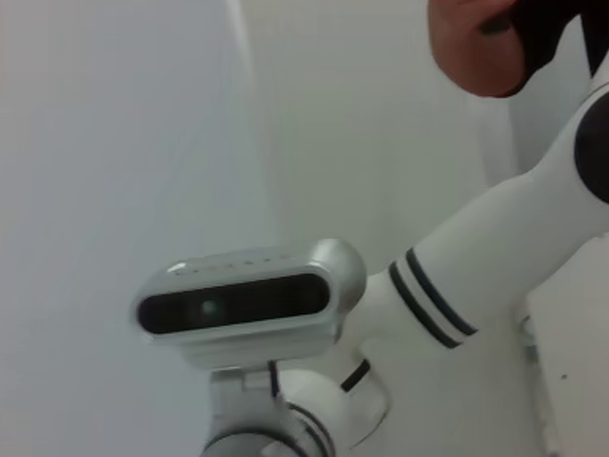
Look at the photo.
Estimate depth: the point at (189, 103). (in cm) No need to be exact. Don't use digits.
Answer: eighty centimetres
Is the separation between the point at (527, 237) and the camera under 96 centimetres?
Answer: yes
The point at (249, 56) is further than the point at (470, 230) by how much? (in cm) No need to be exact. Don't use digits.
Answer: twenty-two centimetres
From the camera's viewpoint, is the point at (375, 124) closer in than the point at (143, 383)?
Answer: no
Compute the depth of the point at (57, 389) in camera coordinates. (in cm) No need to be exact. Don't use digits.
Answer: seventy-nine centimetres
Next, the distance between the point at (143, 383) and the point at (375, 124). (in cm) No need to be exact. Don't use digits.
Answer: one hundred nine centimetres
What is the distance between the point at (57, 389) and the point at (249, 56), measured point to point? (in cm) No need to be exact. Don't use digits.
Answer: thirty-two centimetres
